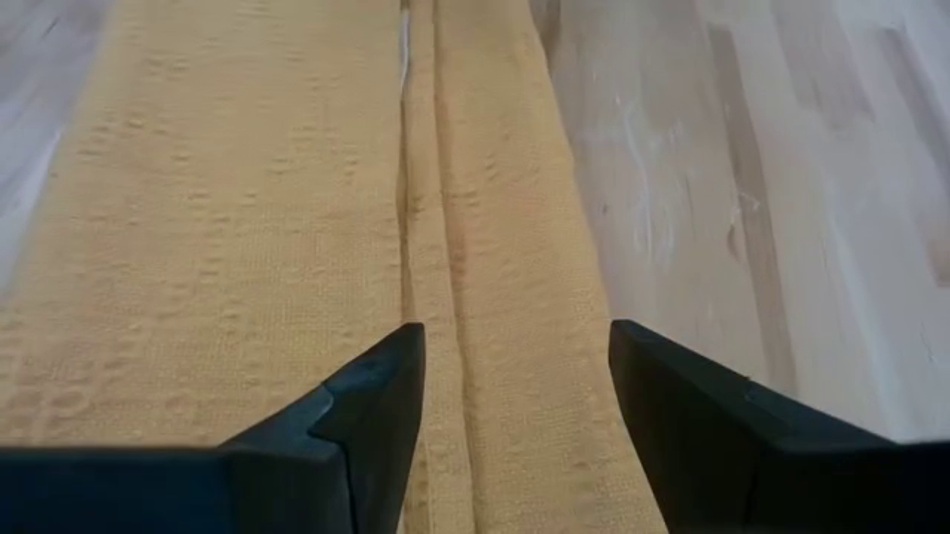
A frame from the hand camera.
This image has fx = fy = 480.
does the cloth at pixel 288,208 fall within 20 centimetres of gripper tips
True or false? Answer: True
